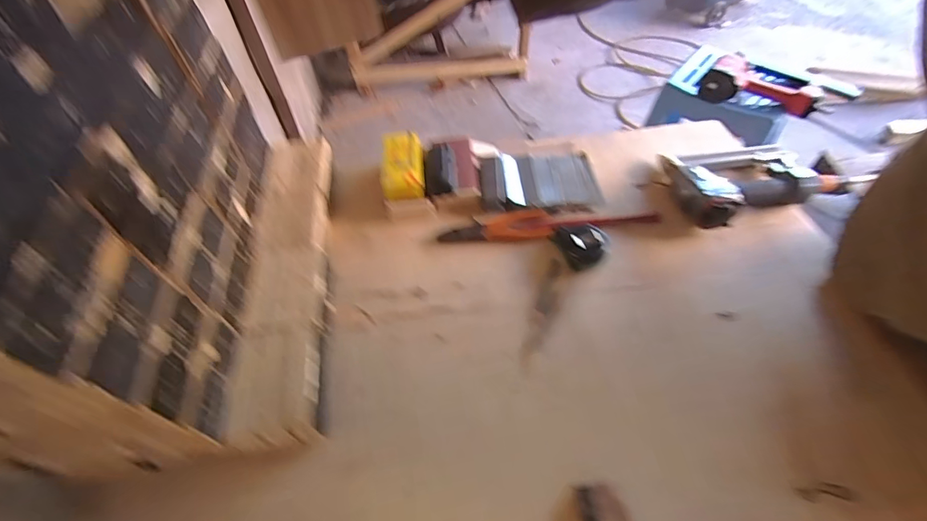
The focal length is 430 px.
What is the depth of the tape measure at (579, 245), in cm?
62.3
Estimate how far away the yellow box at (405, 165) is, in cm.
68.8
